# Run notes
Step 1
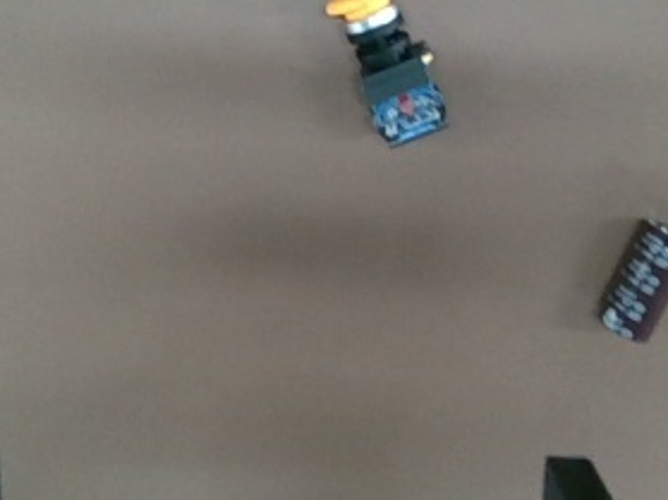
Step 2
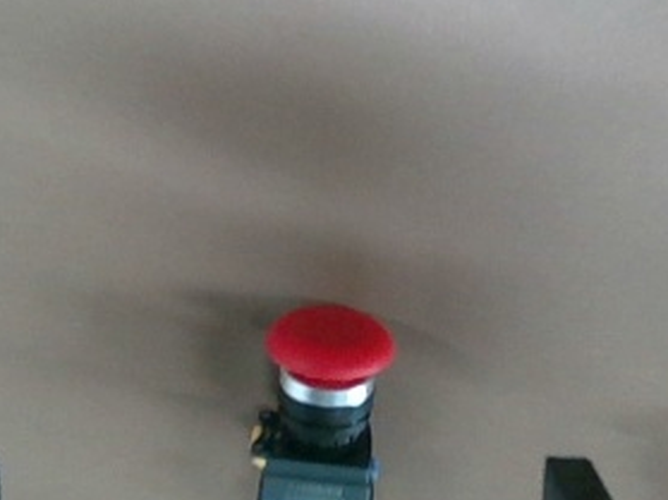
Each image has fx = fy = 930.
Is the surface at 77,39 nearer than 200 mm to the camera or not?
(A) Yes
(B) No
B
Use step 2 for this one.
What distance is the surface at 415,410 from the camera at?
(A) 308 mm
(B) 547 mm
A
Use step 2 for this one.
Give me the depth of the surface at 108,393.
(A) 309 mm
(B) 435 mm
A
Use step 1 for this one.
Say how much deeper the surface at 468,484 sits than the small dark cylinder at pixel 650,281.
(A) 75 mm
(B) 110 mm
A
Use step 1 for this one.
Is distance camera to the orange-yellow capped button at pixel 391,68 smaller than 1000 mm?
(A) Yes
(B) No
A
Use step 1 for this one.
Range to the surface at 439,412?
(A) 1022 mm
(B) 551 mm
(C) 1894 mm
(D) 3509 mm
B
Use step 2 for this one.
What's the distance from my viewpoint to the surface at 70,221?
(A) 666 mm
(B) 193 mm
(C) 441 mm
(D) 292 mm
D
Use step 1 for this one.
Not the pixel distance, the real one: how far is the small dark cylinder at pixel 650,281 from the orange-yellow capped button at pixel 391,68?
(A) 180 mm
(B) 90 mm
A
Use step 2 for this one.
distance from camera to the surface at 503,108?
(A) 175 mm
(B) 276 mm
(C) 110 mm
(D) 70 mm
B
